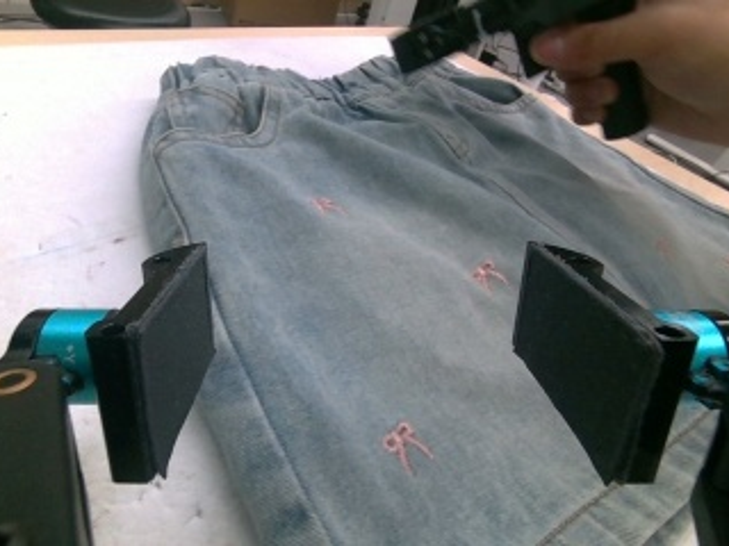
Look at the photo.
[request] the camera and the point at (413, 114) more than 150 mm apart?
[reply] yes
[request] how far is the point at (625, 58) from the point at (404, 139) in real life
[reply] roughly 120 mm
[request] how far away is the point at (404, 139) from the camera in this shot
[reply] roughly 307 mm
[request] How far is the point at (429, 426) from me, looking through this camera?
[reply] roughly 171 mm
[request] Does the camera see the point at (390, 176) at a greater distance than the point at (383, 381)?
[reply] yes
